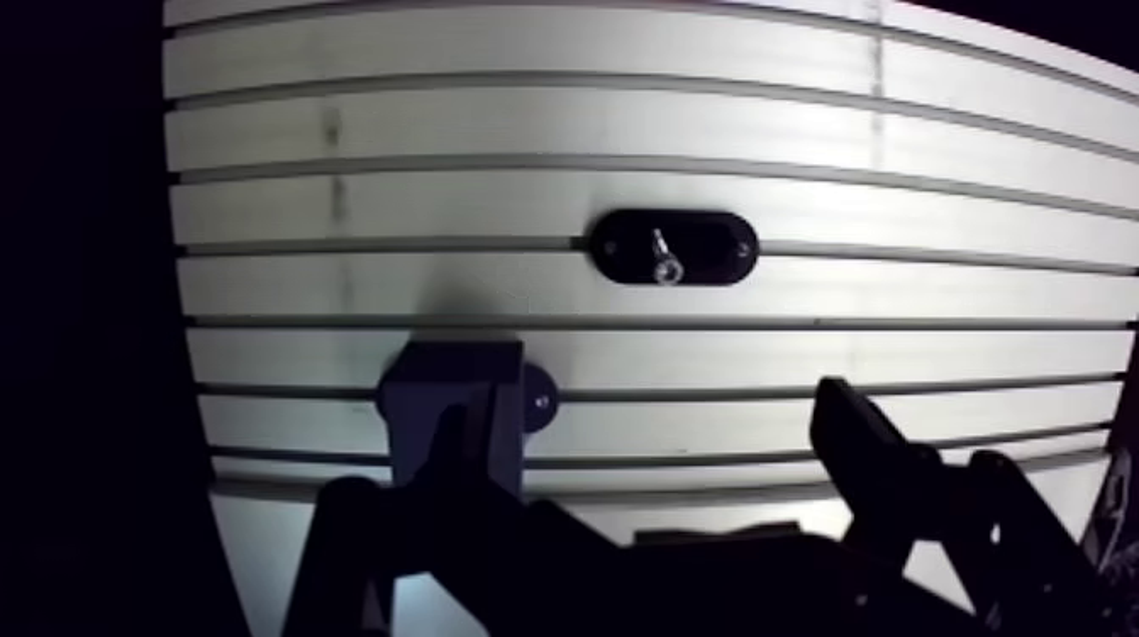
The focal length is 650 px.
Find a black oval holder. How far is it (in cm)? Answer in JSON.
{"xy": [721, 248], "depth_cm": 38.2}
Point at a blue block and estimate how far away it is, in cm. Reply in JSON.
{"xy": [434, 371], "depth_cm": 36.0}
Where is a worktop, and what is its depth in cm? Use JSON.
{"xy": [950, 204], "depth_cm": 38.6}
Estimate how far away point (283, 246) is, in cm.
39.7
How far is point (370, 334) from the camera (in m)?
0.410
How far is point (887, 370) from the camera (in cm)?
42.1
